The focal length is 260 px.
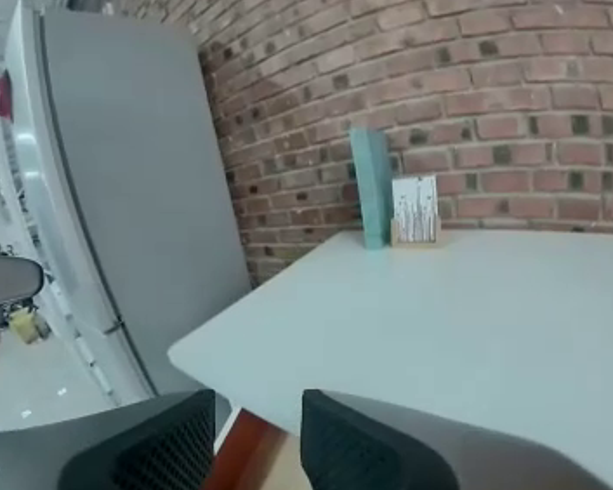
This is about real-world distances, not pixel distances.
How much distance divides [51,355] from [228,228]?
247.5cm

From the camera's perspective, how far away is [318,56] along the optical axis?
0.621 metres

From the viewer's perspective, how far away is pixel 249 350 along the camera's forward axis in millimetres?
305

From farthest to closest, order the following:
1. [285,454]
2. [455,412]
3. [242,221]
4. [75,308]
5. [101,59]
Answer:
[242,221]
[75,308]
[101,59]
[285,454]
[455,412]

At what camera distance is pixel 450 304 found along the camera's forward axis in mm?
330

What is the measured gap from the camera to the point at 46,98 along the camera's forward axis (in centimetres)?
35.4

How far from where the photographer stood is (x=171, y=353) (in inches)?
12.10

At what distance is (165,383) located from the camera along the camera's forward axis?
1.982 ft

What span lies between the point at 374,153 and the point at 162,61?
0.643 metres

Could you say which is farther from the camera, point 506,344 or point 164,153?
point 164,153

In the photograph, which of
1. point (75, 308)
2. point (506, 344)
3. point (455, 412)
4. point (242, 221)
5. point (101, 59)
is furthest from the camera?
point (242, 221)

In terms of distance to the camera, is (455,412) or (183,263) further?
(183,263)

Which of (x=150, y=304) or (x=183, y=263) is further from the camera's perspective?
(x=183, y=263)

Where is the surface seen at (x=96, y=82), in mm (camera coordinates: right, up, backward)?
(-478, 398, -449)

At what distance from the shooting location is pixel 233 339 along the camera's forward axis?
0.327 metres

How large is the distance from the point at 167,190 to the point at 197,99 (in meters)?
0.318

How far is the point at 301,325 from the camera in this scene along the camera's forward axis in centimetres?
34.3

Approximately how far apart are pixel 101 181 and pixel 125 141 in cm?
12.2

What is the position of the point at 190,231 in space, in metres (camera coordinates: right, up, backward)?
(-0.330, 0.040, -0.700)

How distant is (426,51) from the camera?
509 millimetres

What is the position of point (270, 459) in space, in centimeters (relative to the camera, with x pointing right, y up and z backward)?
(-5.1, -36.4, -36.2)

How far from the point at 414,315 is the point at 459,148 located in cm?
43.7

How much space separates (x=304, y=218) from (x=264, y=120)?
0.325m
